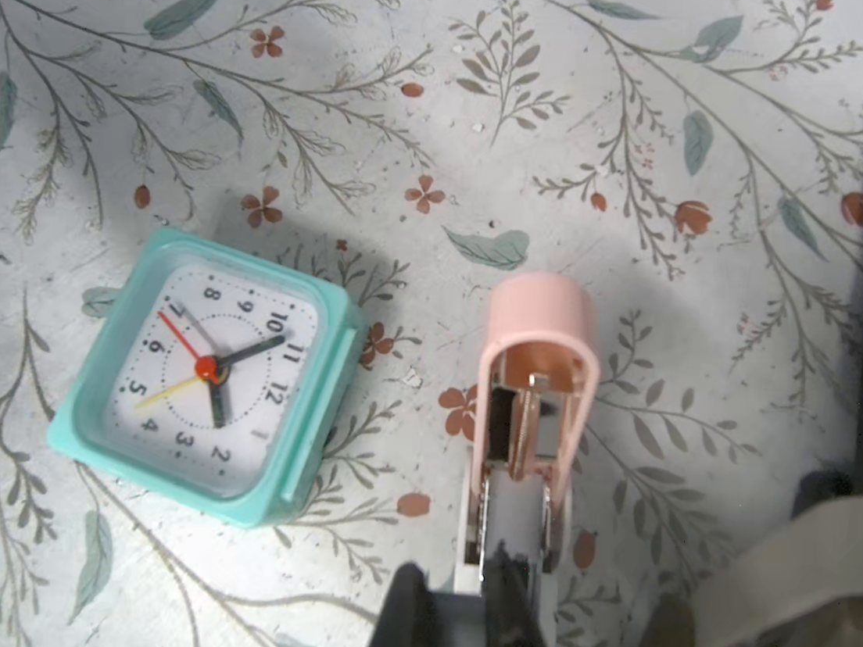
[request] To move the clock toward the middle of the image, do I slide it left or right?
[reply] Right
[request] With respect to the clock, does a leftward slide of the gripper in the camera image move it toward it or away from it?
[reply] Toward it
